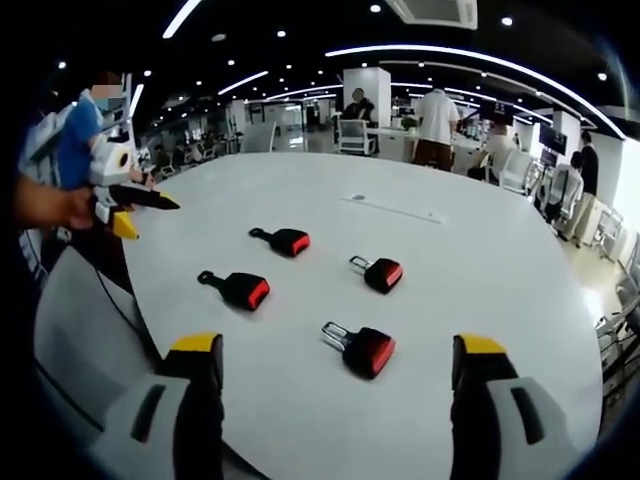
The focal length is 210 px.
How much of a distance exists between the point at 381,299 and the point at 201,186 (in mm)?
1001

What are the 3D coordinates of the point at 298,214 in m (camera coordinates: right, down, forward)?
(-0.078, -0.079, 0.534)

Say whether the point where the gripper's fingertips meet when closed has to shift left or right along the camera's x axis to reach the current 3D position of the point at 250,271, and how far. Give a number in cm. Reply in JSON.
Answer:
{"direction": "left", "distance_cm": 14.4}

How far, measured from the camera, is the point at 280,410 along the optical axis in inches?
6.61

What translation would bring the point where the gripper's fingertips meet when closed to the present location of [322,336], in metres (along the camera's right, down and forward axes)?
(-0.012, 0.053, 0.124)

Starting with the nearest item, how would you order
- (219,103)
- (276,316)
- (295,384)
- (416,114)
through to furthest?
(295,384), (276,316), (416,114), (219,103)

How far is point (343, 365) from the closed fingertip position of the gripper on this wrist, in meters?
0.118

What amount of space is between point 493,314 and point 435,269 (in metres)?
0.135

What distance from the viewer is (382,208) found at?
0.546 metres

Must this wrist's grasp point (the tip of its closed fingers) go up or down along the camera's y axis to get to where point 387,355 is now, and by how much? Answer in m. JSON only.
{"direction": "down", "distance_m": 0.060}

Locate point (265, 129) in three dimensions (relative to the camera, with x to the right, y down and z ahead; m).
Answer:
(-0.538, -0.985, 1.547)

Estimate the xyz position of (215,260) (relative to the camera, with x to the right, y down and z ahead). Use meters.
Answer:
(-0.232, 0.031, 0.388)

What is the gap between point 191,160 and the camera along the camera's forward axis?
4.576 m

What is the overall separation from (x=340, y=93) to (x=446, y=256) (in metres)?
6.540

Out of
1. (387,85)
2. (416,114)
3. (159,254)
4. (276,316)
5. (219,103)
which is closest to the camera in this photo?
(276,316)

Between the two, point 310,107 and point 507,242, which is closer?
point 507,242

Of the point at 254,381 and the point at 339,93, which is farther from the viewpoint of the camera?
the point at 339,93

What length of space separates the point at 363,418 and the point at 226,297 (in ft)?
0.832

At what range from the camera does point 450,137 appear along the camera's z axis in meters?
2.193

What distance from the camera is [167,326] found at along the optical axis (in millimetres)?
247

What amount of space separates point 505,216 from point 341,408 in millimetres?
700

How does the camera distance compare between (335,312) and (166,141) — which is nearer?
(335,312)

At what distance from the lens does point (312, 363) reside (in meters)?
0.218

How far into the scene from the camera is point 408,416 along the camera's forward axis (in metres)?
0.153

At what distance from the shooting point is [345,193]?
64.1 cm

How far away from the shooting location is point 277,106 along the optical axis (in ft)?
17.794

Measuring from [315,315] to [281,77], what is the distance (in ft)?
23.499
